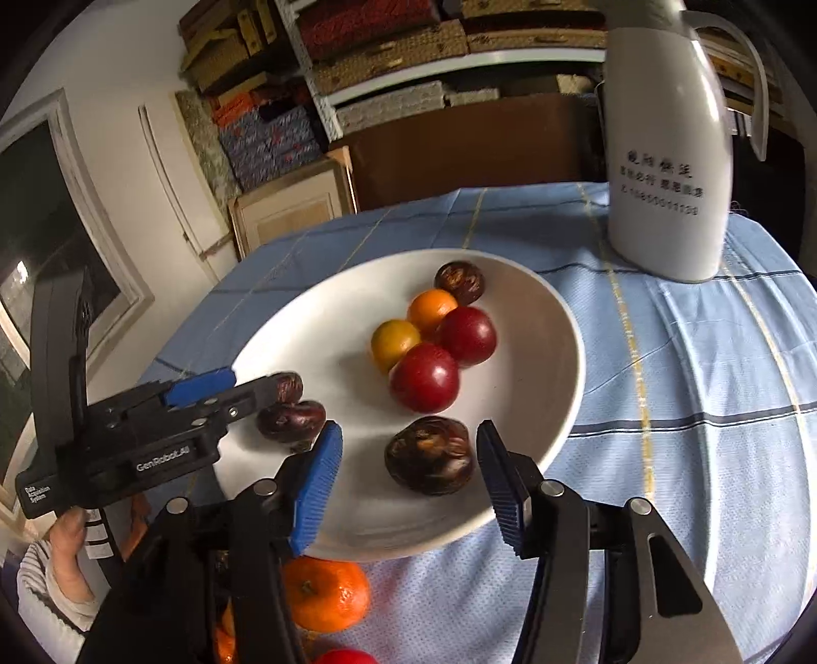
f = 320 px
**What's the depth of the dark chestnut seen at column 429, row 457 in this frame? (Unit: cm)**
approximately 14 centimeters

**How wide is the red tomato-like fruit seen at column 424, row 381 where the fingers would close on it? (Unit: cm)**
approximately 4 centimeters

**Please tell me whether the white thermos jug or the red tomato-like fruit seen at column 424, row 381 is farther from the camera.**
the white thermos jug

